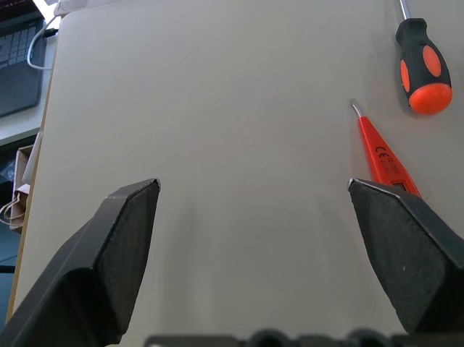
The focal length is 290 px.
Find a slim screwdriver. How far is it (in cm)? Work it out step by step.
Pixel: (383, 154)
Edge pixels: (368, 163), (389, 147)
Size in pixels = √((389 - 368)² + (163 - 147)²) = 26 px
Physical size ≈ 1.4 cm
Depth = focal length · physical size / size in pixels = 290 · 1.4 / 26 = 15.6 cm
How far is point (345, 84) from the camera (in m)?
0.173
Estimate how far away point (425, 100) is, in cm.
15.4
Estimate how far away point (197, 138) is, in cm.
16.9
